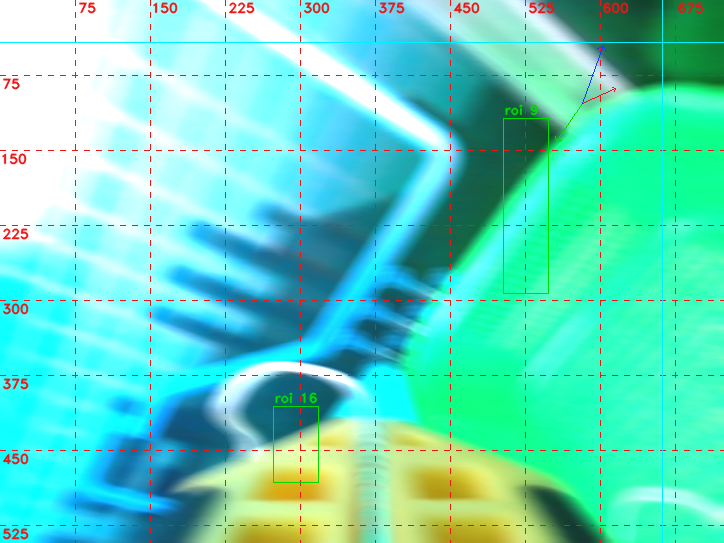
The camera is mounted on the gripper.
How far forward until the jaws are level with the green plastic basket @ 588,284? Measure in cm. 22.8cm along the approach axis.
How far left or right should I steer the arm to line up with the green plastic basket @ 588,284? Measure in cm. About 16.7cm to the right, I think.
